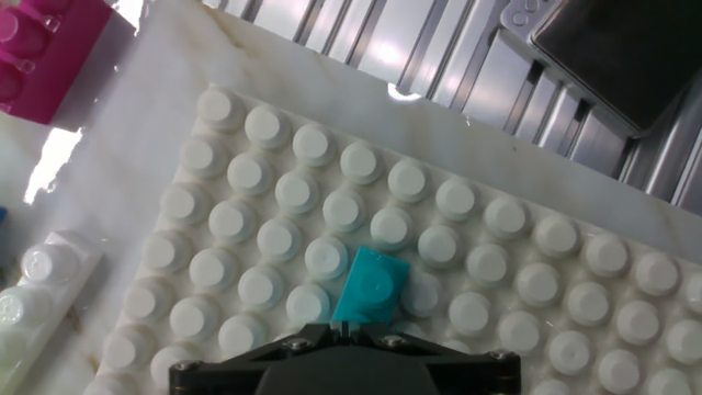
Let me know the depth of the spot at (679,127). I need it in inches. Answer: 13.8 in.
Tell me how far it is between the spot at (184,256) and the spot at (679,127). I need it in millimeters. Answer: 348 mm.
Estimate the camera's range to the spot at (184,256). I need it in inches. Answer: 12.3 in.
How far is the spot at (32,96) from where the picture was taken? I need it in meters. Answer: 0.321 m.
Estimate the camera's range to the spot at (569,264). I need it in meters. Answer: 0.306 m.
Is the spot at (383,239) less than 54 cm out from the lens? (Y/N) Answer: Y.
